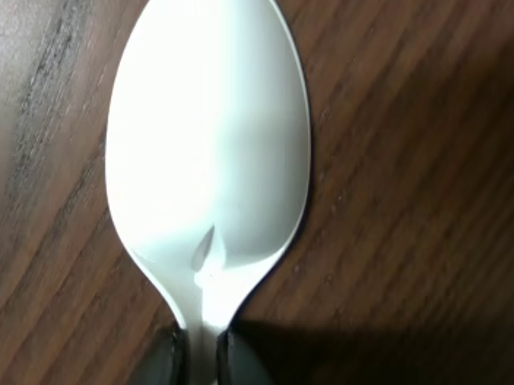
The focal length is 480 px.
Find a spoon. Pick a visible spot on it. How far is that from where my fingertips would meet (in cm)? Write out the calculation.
Where the fingertips would meet: at (190, 354), depth ~ 9.5 cm
Spoon: at (209, 127), depth ~ 8.7 cm
Forward = object depth - fingertip depth = 8.7 - 9.5 = -0.8 cm
Right of the fingertips ~ 0.4 cm
Down from the fingertips ~ -4.4 cm
Total distance = sqrt(forward**2 + right**2 + down**2) = sqrt((-0.8)**2 + 0.4**2 + (-4.4)**2) = 4.5 cm
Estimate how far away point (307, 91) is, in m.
0.089
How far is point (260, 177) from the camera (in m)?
0.089
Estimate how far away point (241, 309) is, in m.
0.097
